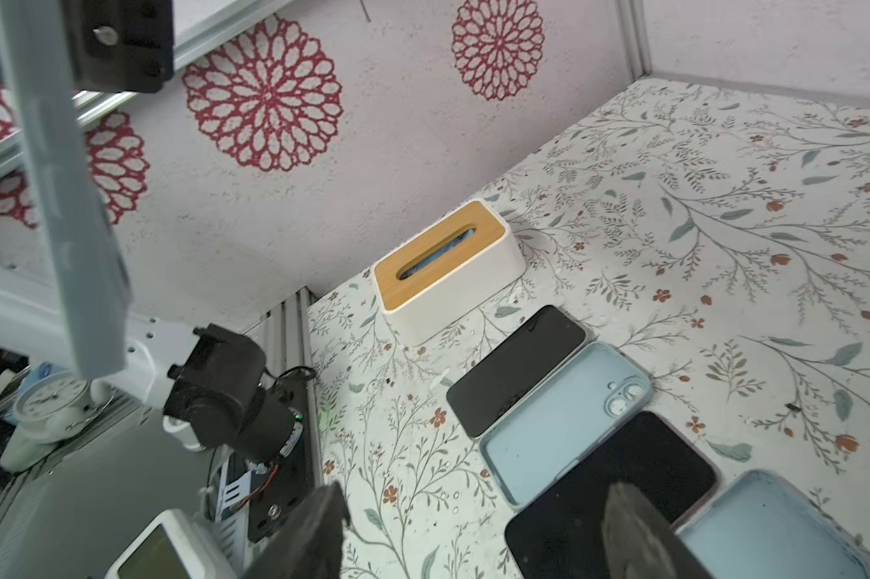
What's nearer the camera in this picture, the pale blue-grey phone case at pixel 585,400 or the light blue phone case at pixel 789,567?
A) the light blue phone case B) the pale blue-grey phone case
A
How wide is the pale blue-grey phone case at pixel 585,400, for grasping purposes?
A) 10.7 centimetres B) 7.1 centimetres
B
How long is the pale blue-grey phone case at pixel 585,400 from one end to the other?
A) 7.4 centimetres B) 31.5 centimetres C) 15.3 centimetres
C
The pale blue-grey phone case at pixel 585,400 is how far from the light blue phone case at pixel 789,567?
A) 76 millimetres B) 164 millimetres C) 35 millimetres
B
